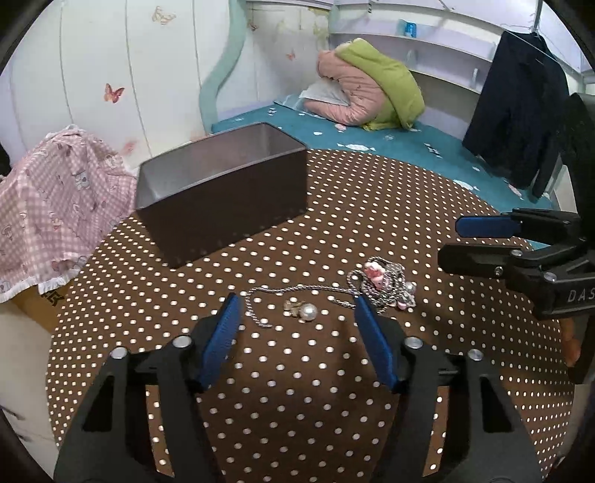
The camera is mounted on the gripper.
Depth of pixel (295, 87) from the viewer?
Roughly 148.2cm
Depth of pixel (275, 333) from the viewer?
Roughly 14.1cm
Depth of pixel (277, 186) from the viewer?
Roughly 18.4cm
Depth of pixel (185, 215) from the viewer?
Roughly 15.4cm
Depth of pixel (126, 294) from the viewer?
Roughly 15.8cm
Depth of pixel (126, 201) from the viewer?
Roughly 84.0cm
